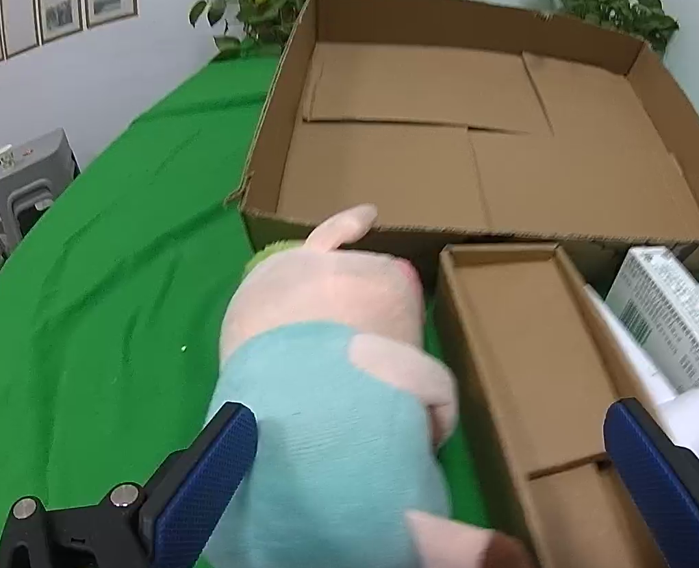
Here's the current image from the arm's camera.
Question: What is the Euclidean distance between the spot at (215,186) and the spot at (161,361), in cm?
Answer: Around 23.9 cm, point to point.

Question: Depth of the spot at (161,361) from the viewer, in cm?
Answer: It's roughly 29.9 cm from the lens.

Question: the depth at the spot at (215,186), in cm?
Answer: 46.7 cm, roughly.

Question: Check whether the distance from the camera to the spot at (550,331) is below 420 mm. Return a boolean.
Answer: true

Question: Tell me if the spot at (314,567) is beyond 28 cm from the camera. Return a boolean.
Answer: false

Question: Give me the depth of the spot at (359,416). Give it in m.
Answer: I'd say 0.136 m.

